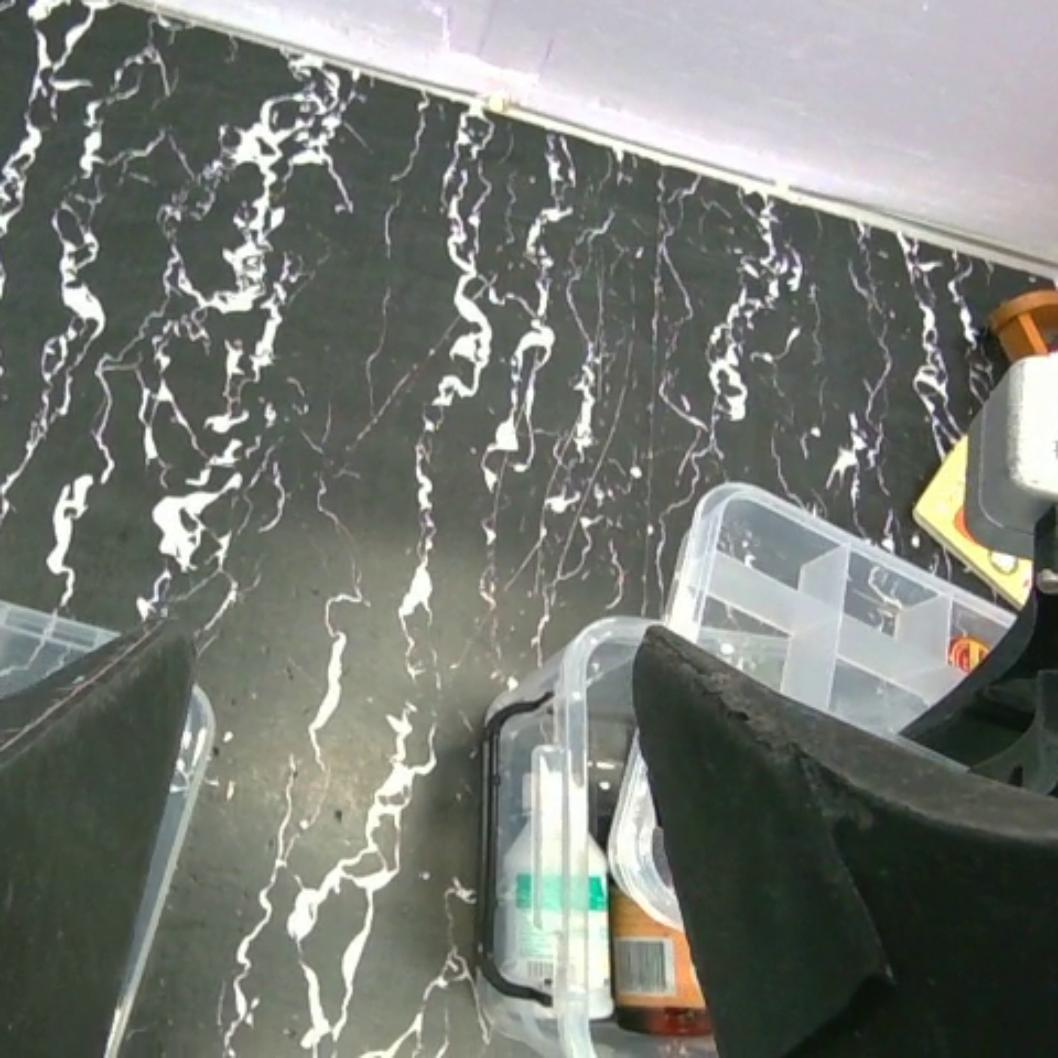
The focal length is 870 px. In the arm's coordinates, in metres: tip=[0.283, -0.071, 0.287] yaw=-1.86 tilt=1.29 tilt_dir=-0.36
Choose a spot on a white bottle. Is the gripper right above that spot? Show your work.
White bottle: pixel (525, 968)
Going straight down, the gripper lands at: (271, 805)
Error right in the image ≈ 0.105 m
Error up in the image ≈ -0.066 m
Image right, in the arm's axes = (cos(yaw), sin(yaw)) = (cos(-1.86), sin(-1.86)) = (-0.285, -0.958)
Image up, in the arm's axes = (-sin(yaw), cos(yaw)) = (0.958, -0.285)
Move = error right · image right + error up · image up = 0.105 · (-0.285, -0.958) + (-0.066) · (0.958, -0.285) = (-0.093, -0.082) m
Target = tip + move = (0.283, -0.071) + (-0.093, -0.082) = (0.190, -0.153) m
Length of the move = √((-0.093)² + (-0.082)²) = 0.124 m
Lined up (within 0.02 m)? 0.124 ≥ 0.02, so no
